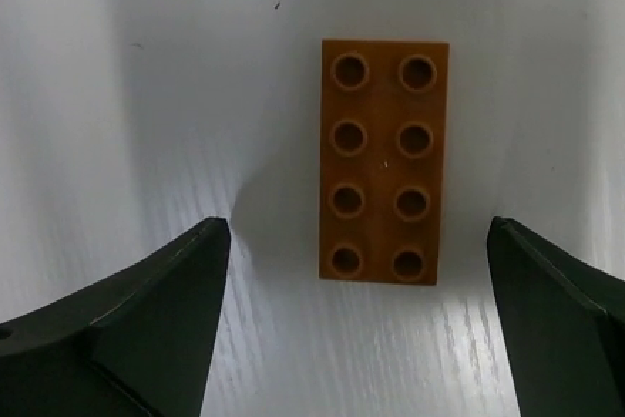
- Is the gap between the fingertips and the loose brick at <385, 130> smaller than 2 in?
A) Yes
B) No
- A)
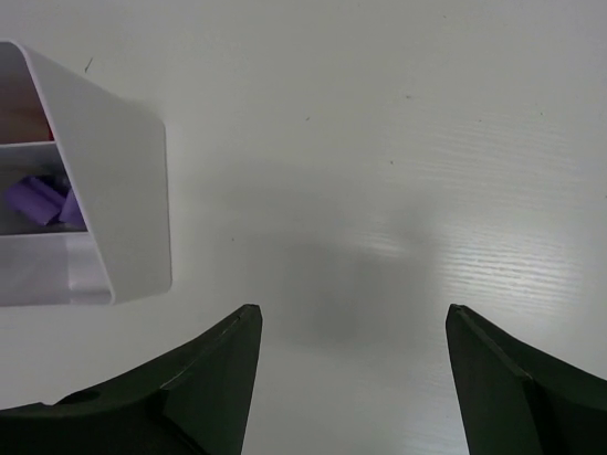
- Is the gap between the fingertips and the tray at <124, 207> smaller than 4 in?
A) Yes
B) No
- B)
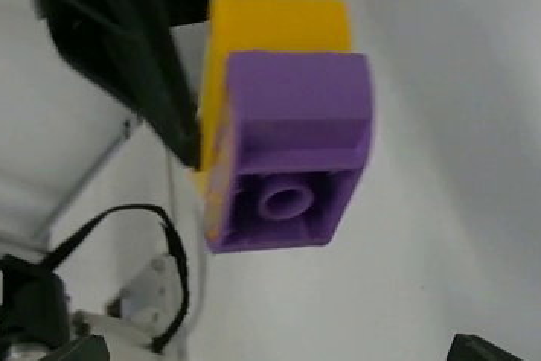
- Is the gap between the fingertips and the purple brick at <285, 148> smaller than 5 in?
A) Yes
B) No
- A)
